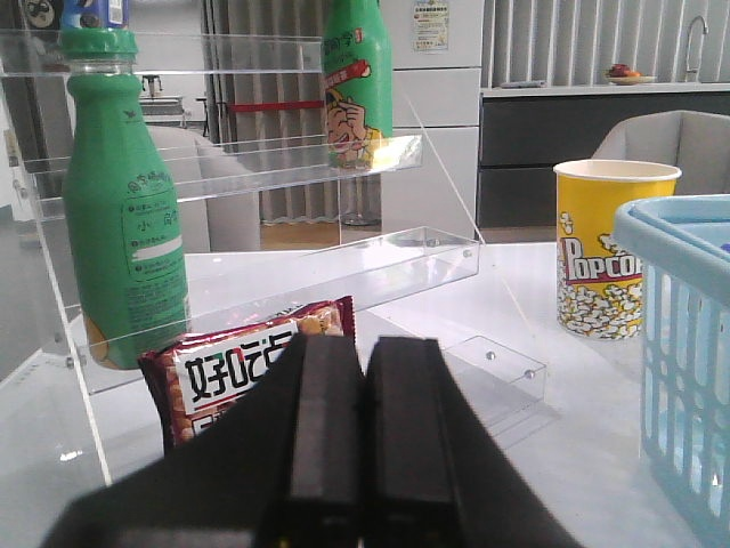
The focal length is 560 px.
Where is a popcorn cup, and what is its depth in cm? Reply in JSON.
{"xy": [599, 276], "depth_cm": 57.4}
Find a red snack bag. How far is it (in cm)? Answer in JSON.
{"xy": [196, 377], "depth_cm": 32.6}
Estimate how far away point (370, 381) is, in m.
0.098
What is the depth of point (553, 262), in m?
0.846
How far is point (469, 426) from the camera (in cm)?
8.5
